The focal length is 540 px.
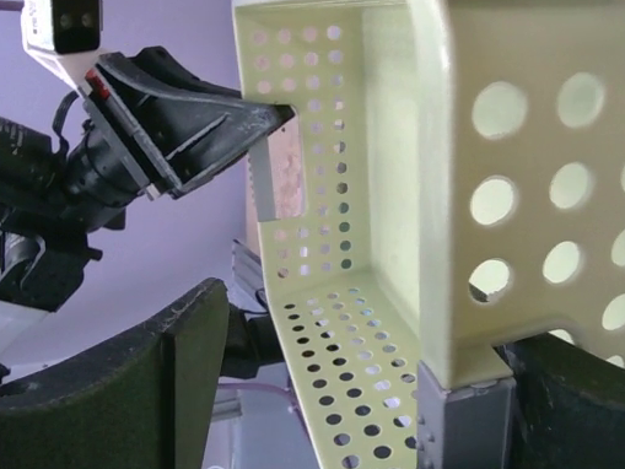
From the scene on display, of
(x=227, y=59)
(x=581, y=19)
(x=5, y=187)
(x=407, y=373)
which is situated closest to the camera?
(x=581, y=19)

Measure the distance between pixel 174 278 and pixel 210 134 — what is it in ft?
2.016

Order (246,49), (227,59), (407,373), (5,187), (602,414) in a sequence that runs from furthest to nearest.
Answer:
(227,59) → (5,187) → (246,49) → (407,373) → (602,414)

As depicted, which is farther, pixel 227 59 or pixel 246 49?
pixel 227 59

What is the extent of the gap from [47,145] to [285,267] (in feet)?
0.632

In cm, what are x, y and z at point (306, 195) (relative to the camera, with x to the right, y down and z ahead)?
(-0.3, -2.5, 34.7)

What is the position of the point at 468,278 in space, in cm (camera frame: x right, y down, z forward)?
(2.7, 0.7, 9.0)

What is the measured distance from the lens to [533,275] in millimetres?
96

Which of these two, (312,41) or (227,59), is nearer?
(312,41)

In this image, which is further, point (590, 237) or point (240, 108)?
point (240, 108)

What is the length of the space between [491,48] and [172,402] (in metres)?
0.084

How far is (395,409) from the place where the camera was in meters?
0.249

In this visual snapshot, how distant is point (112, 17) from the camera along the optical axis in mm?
786

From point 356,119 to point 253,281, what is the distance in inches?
22.13

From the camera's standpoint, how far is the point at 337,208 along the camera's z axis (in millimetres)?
353

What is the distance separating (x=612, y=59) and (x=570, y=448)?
2.56 inches

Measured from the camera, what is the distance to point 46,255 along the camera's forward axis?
0.412 metres

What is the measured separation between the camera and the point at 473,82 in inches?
3.20

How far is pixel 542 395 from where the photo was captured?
77 millimetres

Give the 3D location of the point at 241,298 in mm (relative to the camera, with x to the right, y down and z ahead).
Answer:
(-122, 111, 932)

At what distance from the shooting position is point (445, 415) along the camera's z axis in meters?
0.087

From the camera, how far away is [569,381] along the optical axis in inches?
2.92

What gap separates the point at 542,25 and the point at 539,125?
0.016m
